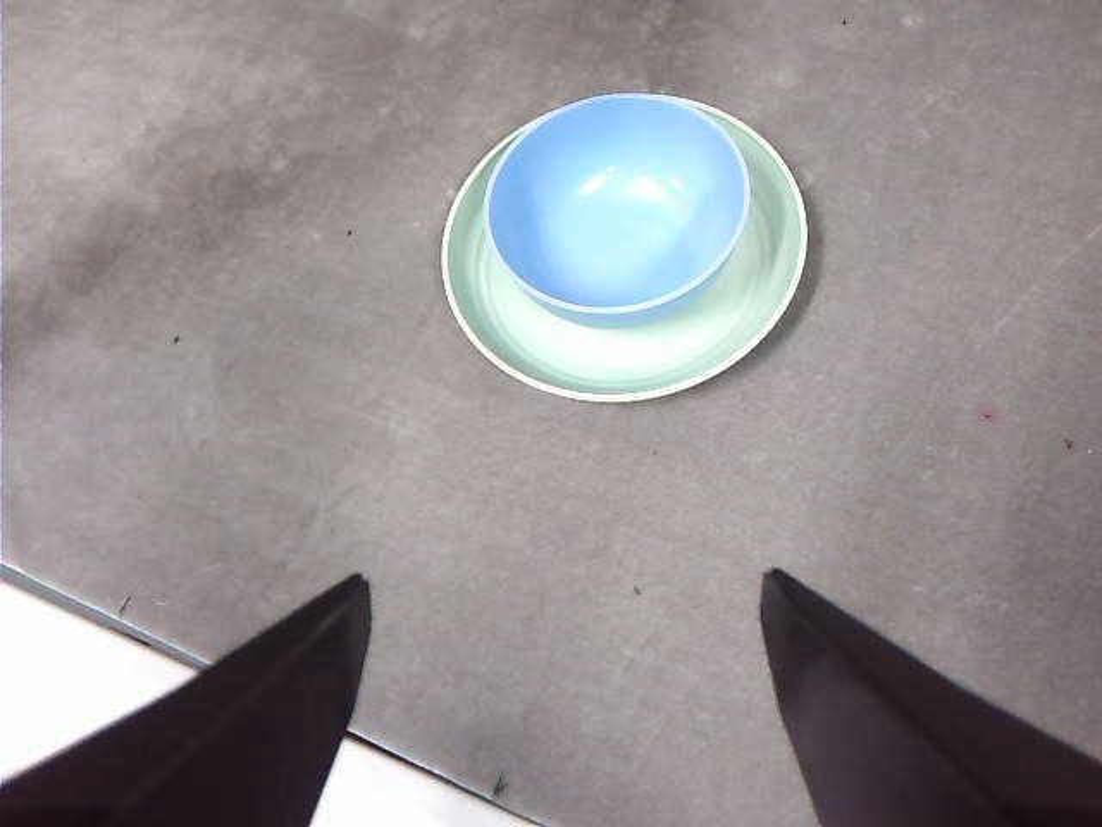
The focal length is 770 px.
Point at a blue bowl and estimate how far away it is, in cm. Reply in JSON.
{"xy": [617, 202], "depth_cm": 46.8}
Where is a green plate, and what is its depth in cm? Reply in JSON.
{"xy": [667, 354], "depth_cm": 42.2}
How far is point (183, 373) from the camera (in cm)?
46.1
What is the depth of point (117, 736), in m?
0.077
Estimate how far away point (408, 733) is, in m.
0.364
